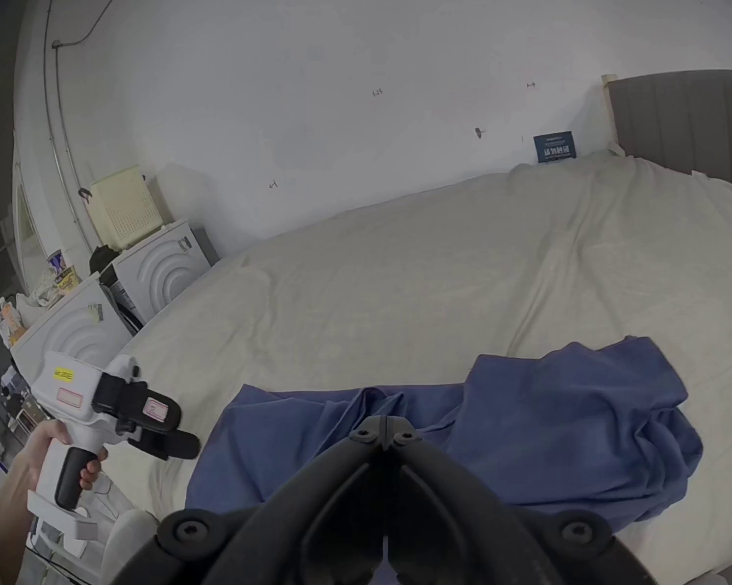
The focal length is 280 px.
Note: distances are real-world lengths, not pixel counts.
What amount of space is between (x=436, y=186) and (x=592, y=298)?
977 millimetres

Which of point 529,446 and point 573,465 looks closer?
point 573,465

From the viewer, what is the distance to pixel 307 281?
0.607m

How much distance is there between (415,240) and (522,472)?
0.510 m

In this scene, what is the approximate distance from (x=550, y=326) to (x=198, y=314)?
2.775 feet

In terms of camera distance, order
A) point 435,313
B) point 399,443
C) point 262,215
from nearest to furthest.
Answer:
1. point 399,443
2. point 435,313
3. point 262,215

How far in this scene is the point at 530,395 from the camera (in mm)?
174

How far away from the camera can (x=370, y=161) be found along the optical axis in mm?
1127

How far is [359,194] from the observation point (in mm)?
1219

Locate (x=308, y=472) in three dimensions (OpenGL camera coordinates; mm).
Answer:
(-17, -51, -67)

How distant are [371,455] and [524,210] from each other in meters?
0.594

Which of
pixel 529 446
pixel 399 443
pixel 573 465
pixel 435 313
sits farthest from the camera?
pixel 435 313

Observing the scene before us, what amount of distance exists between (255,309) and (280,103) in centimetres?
104.5

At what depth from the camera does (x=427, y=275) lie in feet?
1.431

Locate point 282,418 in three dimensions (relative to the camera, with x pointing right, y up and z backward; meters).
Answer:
(-0.083, -0.123, -0.248)

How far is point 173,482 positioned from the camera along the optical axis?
241mm

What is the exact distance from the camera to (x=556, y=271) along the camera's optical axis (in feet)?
1.007

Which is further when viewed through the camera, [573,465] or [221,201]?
[221,201]

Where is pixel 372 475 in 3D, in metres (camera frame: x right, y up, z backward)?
(0.001, -0.058, -0.076)

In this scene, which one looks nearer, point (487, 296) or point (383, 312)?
point (487, 296)

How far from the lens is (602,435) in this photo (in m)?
0.105

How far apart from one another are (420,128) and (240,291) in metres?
0.914

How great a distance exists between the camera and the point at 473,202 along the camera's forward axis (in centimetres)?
67.9
